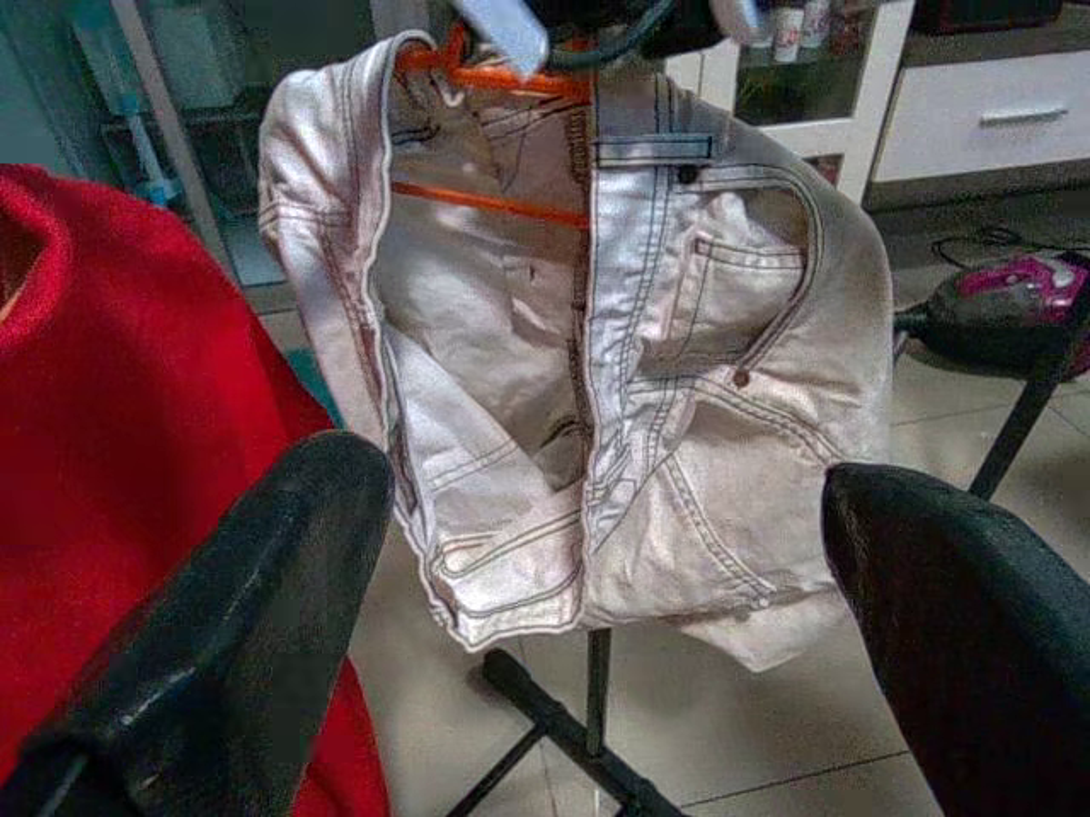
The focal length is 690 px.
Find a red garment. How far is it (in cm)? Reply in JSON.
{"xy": [149, 399], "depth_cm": 30.0}
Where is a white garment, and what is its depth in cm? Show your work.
Location: (610, 412)
Endpoints: (308, 331), (889, 373)
Apparent span = sqrt((889 - 308)**2 + (373 - 331)**2) = 583 px
True span ~ 29.3 cm
Distance from the camera = focal length * true span / apparent span = 690 * 29.3 / 583 = 34.7 cm
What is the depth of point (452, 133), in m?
0.345
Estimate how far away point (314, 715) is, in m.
0.075
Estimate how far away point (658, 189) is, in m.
0.301
